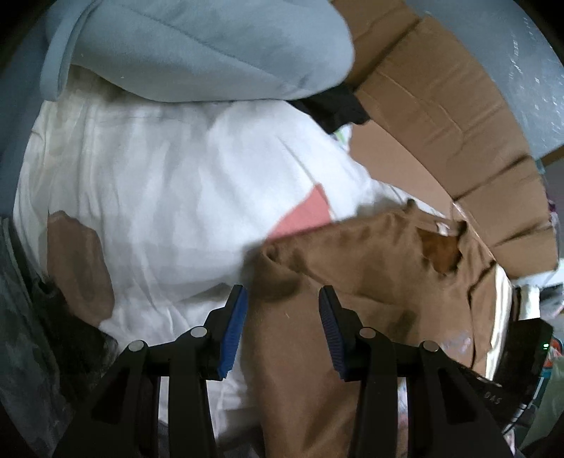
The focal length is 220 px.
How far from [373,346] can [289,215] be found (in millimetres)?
102

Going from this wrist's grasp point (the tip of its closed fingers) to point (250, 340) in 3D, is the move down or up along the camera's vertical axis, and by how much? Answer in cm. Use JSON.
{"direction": "down", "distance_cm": 3.9}

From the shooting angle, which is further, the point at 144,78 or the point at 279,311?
the point at 279,311

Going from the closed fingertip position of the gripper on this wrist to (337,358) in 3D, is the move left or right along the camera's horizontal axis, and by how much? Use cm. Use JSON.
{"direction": "right", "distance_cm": 2.2}

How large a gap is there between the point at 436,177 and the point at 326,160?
35.2 centimetres

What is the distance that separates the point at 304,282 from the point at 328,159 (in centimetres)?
9.4

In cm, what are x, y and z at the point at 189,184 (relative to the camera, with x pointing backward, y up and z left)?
(-11.9, 3.2, 5.5)

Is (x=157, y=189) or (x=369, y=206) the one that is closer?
(x=157, y=189)

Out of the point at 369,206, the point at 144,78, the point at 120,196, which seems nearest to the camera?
the point at 144,78

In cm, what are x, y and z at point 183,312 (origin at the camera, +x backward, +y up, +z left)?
(-12.9, -5.0, 6.6)

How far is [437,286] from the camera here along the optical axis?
0.818ft

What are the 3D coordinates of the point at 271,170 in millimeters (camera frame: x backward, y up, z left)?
(-136, 43, 7)

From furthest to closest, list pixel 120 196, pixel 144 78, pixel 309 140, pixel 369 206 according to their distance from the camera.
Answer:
1. pixel 369 206
2. pixel 309 140
3. pixel 120 196
4. pixel 144 78

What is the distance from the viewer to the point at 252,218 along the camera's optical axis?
0.135m

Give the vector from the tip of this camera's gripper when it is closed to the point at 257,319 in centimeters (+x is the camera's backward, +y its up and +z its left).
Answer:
(-0.9, -2.0, 1.7)

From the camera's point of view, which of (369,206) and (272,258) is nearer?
(272,258)

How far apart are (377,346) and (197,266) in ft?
0.353

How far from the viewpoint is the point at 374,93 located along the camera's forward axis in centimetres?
28.5

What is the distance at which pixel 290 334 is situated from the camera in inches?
5.67

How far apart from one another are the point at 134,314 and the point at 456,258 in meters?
0.435

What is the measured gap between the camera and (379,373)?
53mm

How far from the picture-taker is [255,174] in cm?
13.2

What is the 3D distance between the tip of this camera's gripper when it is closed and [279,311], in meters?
0.019

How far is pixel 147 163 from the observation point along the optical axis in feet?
0.363

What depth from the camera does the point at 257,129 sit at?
0.423 feet

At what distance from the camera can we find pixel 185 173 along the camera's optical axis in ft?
0.386

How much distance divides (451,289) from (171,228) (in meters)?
0.374
